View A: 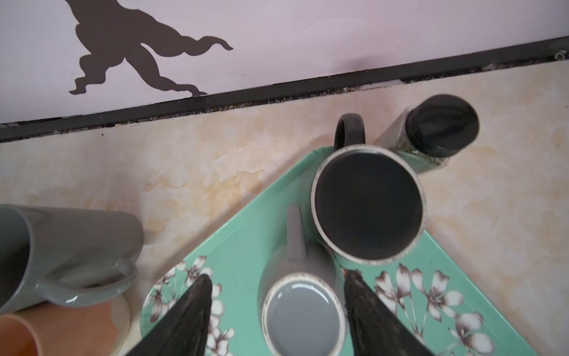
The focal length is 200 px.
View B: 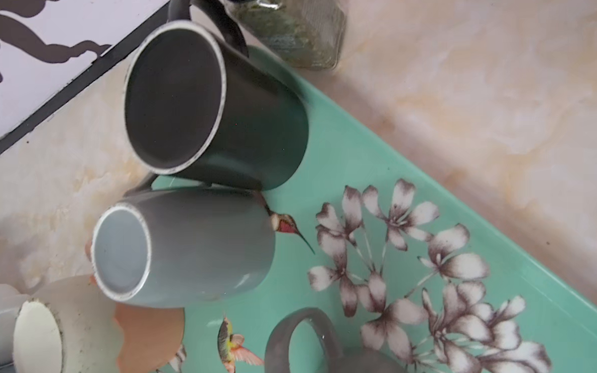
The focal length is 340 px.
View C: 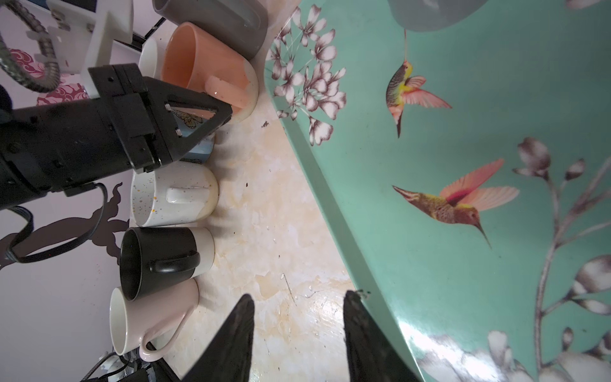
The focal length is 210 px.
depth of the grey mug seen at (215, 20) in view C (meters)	0.25
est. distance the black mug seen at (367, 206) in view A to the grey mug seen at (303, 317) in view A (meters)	0.08
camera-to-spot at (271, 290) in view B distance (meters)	0.27
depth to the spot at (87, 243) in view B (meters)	0.38
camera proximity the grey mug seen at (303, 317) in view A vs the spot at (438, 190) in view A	grey mug seen at (303, 317) in view A
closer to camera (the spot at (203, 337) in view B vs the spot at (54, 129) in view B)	spot at (203, 337) in view B
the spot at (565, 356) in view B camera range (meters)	0.18
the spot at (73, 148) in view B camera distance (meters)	0.40
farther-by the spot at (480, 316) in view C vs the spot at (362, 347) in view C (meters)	0.07
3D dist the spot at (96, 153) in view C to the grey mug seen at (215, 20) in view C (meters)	0.19
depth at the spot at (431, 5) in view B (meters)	0.23
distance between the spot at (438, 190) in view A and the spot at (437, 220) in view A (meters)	0.03
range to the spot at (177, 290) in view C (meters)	0.33
